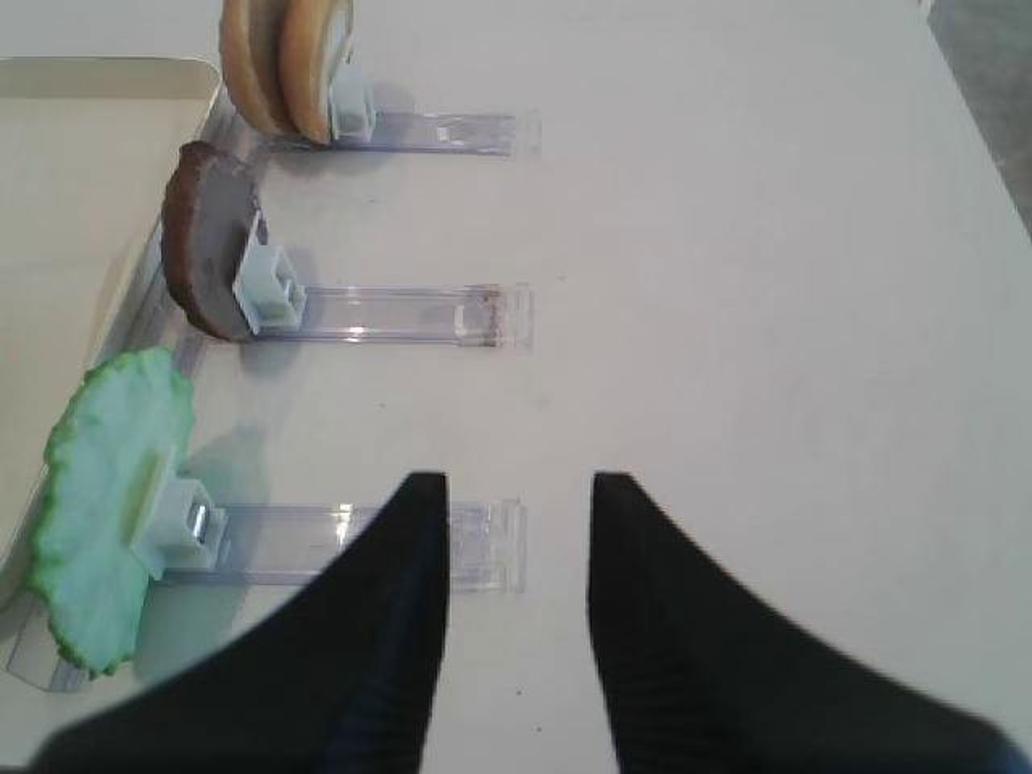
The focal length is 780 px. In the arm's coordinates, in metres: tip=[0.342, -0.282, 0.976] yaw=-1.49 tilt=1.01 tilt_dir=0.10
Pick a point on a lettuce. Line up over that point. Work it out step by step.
Lettuce: at (105, 508)
Going straight down, the gripper lands at: (533, 765)
Offset right in the picture ≈ -0.143 m
Offset up in the picture ≈ 0.068 m
Picture right, in the arm's axes = (cos(yaw), sin(yaw)) = (cos(-1.49), sin(-1.49)) = (0.081, -0.997)
Picture up, in the arm's axes = (-sin(yaw), cos(yaw)) = (0.997, 0.081)
Move = offset right × picture right + offset up × picture up = -0.143 × (0.081, -0.997) + 0.068 × (0.997, 0.081) = (0.056, 0.148) m
New position = tip + move = (0.342, -0.282) + (0.056, 0.148) = (0.398, -0.134) m
Length of the move = √(0.056² + 0.148²) = 0.158 m
Lined up to begin with (within 0.02 m)? 0.158 ≥ 0.02, so no
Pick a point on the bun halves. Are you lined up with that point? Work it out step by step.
Bun halves: at (287, 66)
Going straight down, the gripper lands at: (533, 765)
Offset right in the picture ≈ -0.126 m
Offset up in the picture ≈ 0.325 m
Picture right, in the arm's axes = (cos(yaw), sin(yaw)) = (cos(-1.49), sin(-1.49)) = (0.081, -0.997)
Picture up, in the arm's axes = (-sin(yaw), cos(yaw)) = (0.997, 0.081)
Move = offset right × picture right + offset up × picture up = -0.126 × (0.081, -0.997) + 0.325 × (0.997, 0.081) = (0.314, 0.152) m
New position = tip + move = (0.342, -0.282) + (0.314, 0.152) = (0.656, -0.130) m
Length of the move = √(0.314² + 0.152²) = 0.349 m
Lined up (within 0.02 m)? 0.349 ≥ 0.02, so no
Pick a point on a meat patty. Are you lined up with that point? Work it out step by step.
Meat patty: at (207, 242)
Going straight down, the gripper lands at: (533, 765)
Offset right in the picture ≈ -0.137 m
Offset up in the picture ≈ 0.191 m
Picture right, in the arm's axes = (cos(yaw), sin(yaw)) = (cos(-1.49), sin(-1.49)) = (0.081, -0.997)
Picture up, in the arm's axes = (-sin(yaw), cos(yaw)) = (0.997, 0.081)
Move = offset right × picture right + offset up × picture up = -0.137 × (0.081, -0.997) + 0.191 × (0.997, 0.081) = (0.179, 0.152) m
New position = tip + move = (0.342, -0.282) + (0.179, 0.152) = (0.521, -0.130) m
Length of the move = √(0.179² + 0.152²) = 0.235 m
Lined up (within 0.02 m)? 0.235 ≥ 0.02, so no
